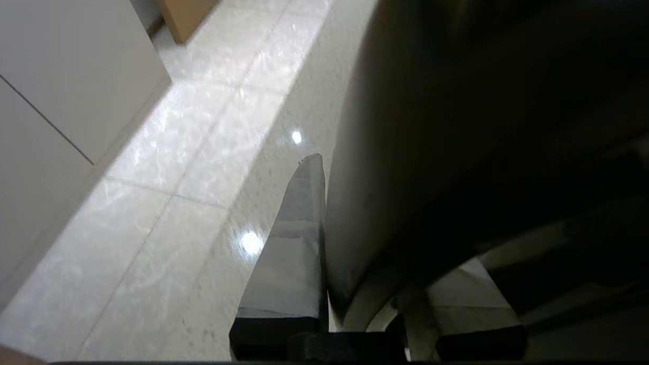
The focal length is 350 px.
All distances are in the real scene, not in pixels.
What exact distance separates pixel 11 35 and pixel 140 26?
0.486m

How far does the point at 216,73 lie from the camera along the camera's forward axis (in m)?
1.629

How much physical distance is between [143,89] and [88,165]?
0.387 metres

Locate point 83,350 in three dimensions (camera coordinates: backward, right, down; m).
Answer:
(-0.981, -0.700, 0.488)

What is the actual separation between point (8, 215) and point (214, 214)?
0.590 m

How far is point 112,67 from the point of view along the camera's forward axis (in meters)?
1.260

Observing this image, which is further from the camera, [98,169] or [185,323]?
[98,169]

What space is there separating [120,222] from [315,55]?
3.776 feet

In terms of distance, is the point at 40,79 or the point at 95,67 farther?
the point at 95,67

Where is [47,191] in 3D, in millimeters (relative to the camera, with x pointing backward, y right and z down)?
(-1110, -908, 28)

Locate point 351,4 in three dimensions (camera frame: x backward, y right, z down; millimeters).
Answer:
(-382, 30, -197)

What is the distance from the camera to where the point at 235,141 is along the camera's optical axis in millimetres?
1384

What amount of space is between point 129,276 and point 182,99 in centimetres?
81.1

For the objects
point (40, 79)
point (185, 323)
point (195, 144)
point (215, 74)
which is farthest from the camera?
point (215, 74)

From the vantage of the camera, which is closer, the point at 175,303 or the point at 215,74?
the point at 175,303

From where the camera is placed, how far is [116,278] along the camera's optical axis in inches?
43.03

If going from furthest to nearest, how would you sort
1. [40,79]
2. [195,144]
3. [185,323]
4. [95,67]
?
[195,144] → [95,67] → [40,79] → [185,323]

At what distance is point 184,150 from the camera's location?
1.374 metres

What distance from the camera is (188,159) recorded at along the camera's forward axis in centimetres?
134.9

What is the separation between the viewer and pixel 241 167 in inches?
51.27

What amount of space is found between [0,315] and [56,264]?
0.643 feet

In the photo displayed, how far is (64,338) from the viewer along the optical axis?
1003 millimetres

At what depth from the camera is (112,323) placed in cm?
101.8
